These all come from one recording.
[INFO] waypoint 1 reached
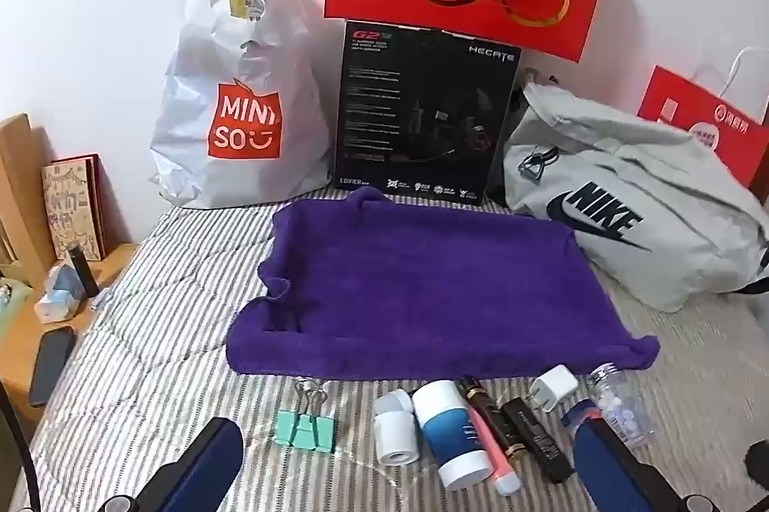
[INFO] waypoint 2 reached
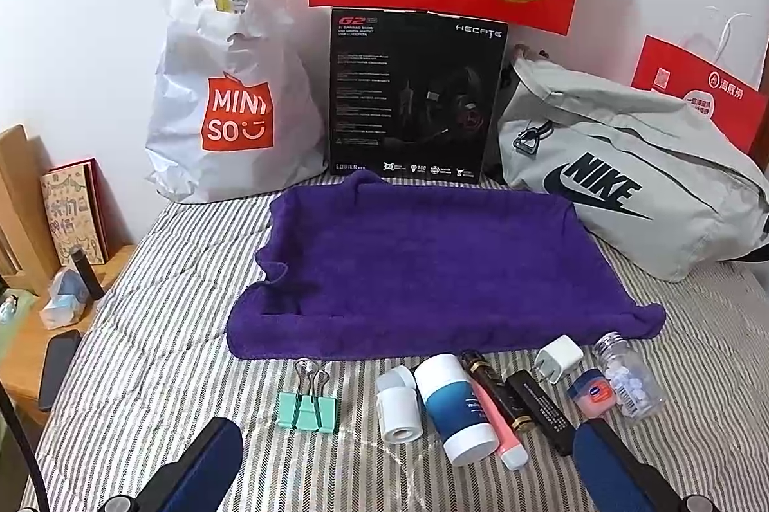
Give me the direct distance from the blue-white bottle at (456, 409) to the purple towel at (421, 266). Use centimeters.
17.7
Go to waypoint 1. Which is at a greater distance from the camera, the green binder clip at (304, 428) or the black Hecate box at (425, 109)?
black Hecate box
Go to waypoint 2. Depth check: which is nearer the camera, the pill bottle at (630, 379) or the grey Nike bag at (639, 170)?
pill bottle
